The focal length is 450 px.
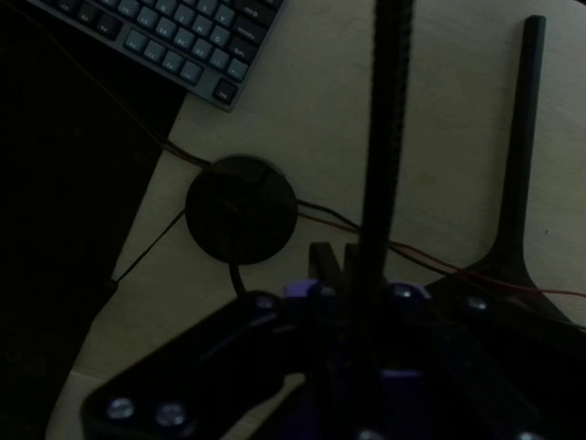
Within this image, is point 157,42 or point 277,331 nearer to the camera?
point 277,331

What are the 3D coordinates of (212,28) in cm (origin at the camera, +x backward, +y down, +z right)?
(-43.1, -18.6, -7.8)

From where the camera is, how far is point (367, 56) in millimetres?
486

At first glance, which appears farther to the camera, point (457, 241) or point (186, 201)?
point (457, 241)

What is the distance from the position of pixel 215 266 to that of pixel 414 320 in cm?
40.9

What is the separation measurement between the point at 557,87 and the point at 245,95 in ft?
1.138

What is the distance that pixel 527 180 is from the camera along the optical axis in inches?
20.70

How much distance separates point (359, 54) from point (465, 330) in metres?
0.430

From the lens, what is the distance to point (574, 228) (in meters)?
0.553

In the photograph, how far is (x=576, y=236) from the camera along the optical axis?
21.86 inches

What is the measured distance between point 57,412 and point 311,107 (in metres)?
0.455

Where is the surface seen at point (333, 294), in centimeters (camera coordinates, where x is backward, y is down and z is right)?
(-12.7, 2.1, 1.1)

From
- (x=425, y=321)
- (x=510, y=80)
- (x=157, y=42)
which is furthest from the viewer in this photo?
(x=510, y=80)

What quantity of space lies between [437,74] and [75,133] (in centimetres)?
39.2

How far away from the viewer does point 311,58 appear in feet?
1.563

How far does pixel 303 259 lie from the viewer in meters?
0.516

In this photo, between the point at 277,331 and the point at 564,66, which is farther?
the point at 564,66

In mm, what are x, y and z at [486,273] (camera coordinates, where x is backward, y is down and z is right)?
(-531, 61, 221)

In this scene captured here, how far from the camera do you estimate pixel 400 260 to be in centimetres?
53.0

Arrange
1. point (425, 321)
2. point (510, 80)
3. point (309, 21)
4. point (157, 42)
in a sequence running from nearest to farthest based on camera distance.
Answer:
1. point (425, 321)
2. point (157, 42)
3. point (309, 21)
4. point (510, 80)

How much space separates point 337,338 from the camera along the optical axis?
3.93 inches

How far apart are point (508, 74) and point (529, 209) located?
15.5 centimetres

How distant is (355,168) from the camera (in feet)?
1.657
